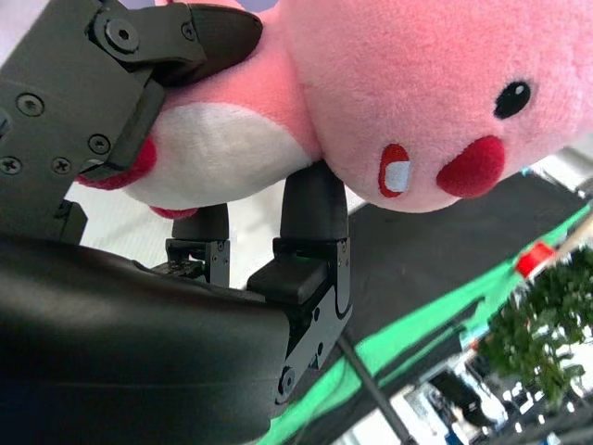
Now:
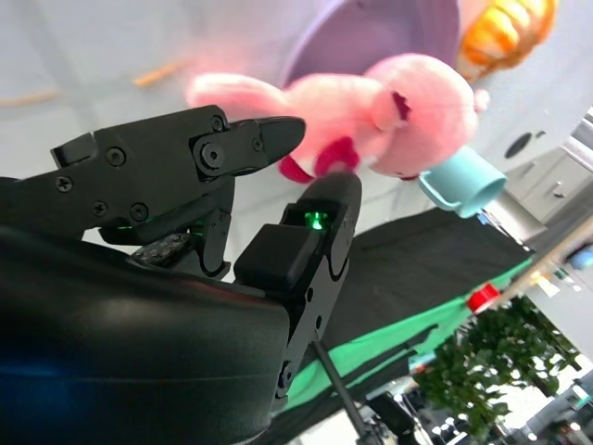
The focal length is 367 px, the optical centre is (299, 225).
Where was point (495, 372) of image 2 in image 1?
[563, 332]
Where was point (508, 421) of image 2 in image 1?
[584, 381]
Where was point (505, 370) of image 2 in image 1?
[575, 328]
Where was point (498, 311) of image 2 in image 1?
[558, 266]
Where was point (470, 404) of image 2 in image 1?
[538, 369]
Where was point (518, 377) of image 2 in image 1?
[590, 334]
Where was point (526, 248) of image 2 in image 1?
[582, 195]
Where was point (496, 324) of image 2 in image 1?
[557, 281]
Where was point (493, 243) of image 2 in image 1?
[540, 193]
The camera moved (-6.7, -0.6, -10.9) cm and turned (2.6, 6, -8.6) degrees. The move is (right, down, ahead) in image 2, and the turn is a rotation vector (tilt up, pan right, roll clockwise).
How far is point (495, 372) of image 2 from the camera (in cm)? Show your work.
Match in image 1: (563, 332)
Lens distortion: small
Corrected for the turn = (563, 332) rotated by (-2.6, -6, 8.6) degrees = (494, 377)
Parallax in y = 377 - 372 = 5 px, too small to triangulate
Depth by eye: about 332.5 cm
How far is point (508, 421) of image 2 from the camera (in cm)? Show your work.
Match in image 1: (584, 381)
Lens distortion: small
Corrected for the turn = (584, 381) rotated by (-2.6, -6, 8.6) degrees = (507, 426)
Parallax in y = 426 - 421 = 5 px, too small to triangulate
Depth by eye: about 338.0 cm
